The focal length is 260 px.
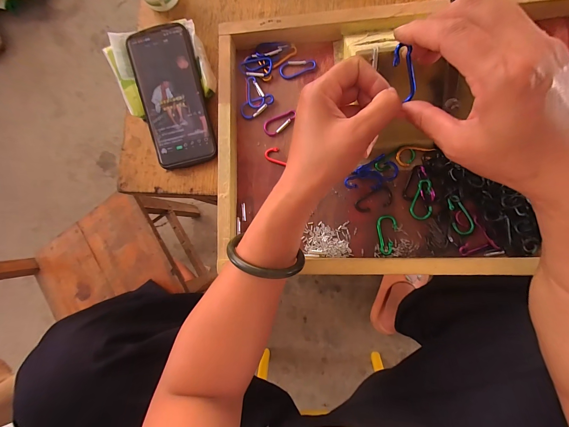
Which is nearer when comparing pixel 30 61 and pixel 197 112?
pixel 197 112

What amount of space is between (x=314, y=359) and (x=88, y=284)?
629 mm

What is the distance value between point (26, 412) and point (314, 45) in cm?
49.9

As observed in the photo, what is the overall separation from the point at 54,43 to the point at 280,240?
4.739ft

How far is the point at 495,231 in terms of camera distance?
0.28 meters

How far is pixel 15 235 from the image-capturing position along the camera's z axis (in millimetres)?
933

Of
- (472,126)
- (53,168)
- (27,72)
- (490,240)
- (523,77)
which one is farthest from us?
(27,72)

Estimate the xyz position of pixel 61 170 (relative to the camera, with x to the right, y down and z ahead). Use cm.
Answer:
(-79.6, -15.2, 93.2)

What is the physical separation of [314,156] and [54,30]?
1494 mm

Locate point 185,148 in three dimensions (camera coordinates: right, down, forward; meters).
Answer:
(-0.128, -0.083, 0.338)

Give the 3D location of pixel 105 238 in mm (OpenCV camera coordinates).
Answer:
(-388, 55, 567)

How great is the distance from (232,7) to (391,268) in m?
0.41

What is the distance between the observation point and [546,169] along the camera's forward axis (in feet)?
0.51

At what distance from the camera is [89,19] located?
1057mm

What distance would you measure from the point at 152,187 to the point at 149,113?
0.310 ft

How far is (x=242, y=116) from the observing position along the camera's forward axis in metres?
0.33

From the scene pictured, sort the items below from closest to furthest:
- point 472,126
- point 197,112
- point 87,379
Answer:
1. point 472,126
2. point 87,379
3. point 197,112

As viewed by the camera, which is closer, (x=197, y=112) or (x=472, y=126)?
(x=472, y=126)

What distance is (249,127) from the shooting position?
1.089 ft

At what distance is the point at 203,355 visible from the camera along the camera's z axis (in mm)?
217

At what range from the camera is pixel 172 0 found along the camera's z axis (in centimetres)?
37.8

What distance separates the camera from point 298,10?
0.36 m

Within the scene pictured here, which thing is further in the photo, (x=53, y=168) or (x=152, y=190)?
(x=53, y=168)
